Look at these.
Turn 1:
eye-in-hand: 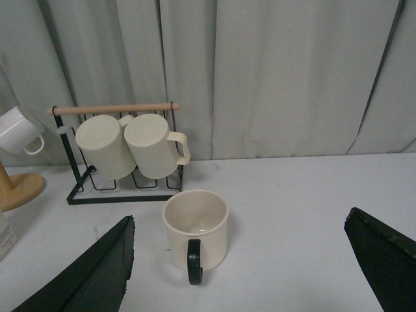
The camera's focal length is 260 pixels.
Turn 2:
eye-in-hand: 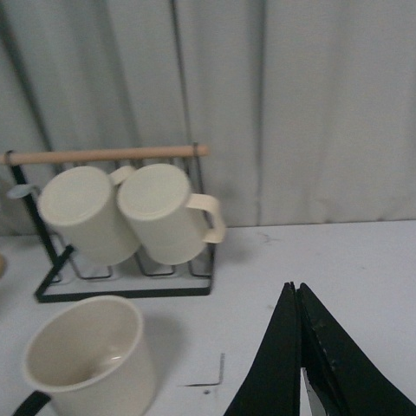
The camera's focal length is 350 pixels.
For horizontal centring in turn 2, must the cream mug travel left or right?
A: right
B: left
A
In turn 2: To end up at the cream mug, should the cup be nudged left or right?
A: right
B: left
B
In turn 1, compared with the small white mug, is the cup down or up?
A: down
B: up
A
